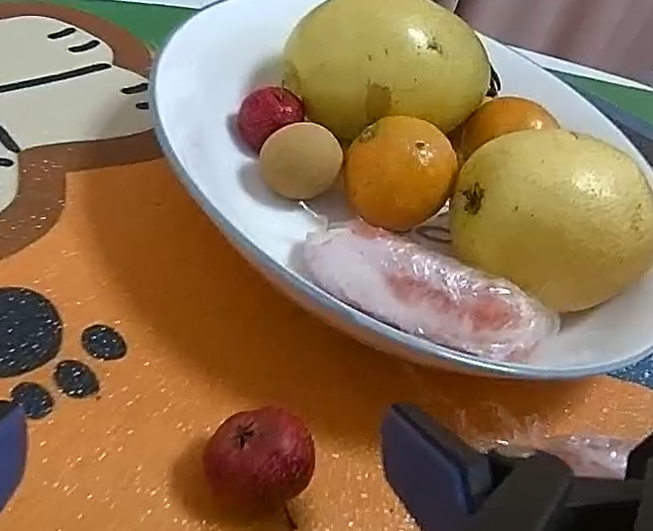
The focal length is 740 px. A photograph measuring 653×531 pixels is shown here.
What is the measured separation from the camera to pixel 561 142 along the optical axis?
228 millimetres

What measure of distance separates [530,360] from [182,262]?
0.368ft

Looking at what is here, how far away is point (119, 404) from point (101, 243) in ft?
0.198

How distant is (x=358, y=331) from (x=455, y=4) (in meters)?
1.557

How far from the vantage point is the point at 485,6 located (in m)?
1.632

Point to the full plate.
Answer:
[204,171]

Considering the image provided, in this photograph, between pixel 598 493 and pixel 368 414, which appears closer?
pixel 598 493

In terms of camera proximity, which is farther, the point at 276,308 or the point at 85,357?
the point at 276,308

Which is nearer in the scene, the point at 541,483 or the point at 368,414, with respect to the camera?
the point at 541,483

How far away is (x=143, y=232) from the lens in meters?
0.234

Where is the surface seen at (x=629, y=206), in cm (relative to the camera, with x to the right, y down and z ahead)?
(9.9, -1.8, 22.3)

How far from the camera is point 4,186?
22.8 cm

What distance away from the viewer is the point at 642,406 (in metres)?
0.251

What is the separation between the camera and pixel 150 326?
0.209 meters

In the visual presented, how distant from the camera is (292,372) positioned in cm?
21.4

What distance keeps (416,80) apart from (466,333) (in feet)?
0.321

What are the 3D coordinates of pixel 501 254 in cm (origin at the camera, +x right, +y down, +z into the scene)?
(5.4, -0.3, 22.4)

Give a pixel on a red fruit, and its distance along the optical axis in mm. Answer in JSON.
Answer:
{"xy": [258, 454], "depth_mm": 166}

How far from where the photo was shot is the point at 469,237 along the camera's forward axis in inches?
9.06
